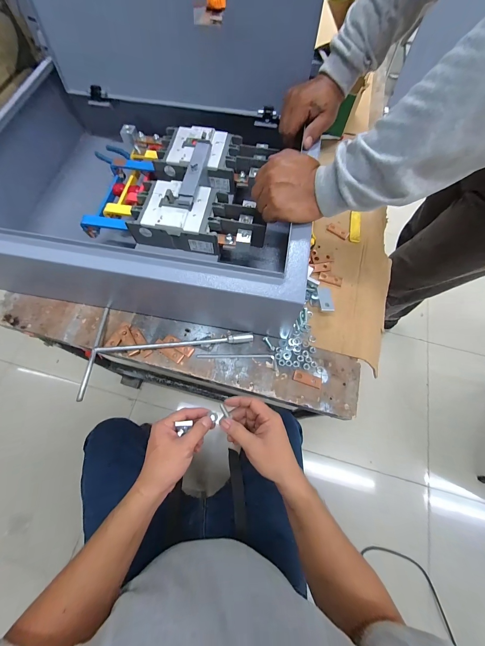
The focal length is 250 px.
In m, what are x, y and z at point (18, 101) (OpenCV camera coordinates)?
(-0.415, -0.411, 0.468)

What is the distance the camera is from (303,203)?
0.358 metres

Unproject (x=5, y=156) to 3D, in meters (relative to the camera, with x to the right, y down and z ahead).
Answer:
(-0.444, -0.312, 0.472)

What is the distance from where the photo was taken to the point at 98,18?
1.674 ft

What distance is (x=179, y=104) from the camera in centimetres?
61.8

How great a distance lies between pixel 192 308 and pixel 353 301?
1.039 feet

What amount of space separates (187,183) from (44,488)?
138.7 cm

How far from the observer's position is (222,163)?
486 millimetres

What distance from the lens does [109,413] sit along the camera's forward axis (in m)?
1.277

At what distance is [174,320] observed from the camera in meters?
0.487

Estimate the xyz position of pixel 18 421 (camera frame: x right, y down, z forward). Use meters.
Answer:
(-0.996, 0.441, 1.124)

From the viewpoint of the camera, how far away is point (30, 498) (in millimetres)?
1070

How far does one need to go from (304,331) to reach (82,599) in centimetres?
46.1

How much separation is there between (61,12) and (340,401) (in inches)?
35.24

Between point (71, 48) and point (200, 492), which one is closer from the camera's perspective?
point (71, 48)

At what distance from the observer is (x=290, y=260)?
0.360m

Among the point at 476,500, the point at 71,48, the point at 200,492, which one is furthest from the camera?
the point at 476,500

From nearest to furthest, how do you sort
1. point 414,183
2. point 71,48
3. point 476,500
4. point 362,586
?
point 414,183 < point 362,586 < point 71,48 < point 476,500

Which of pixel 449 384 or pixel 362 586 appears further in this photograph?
pixel 449 384

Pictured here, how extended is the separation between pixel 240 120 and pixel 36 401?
1.379 m

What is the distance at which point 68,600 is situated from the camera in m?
0.280

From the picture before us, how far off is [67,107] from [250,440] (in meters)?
0.828
